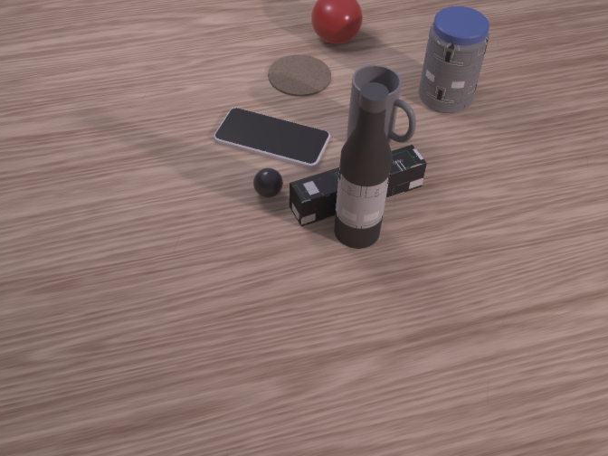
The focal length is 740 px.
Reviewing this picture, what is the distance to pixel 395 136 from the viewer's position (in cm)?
103.6

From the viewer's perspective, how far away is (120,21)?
1244 mm

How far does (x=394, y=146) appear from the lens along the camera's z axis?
1.06 meters

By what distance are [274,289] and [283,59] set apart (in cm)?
45.1

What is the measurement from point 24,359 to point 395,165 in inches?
20.17

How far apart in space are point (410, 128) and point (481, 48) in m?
0.16

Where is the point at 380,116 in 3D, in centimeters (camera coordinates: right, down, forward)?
(8.3, -12.1, 79.3)

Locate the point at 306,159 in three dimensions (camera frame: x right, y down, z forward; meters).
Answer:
(0.003, -0.096, 1.030)

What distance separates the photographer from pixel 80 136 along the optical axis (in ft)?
3.48

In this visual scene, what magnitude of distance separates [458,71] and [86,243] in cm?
56.4

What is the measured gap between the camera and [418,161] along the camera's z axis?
3.208ft

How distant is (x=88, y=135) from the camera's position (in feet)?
3.48

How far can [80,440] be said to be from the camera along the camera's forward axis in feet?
2.51

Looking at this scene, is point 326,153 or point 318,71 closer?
point 326,153

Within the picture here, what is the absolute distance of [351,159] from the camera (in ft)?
2.74

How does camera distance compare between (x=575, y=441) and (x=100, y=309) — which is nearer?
(x=575, y=441)

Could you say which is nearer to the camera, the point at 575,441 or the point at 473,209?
the point at 575,441
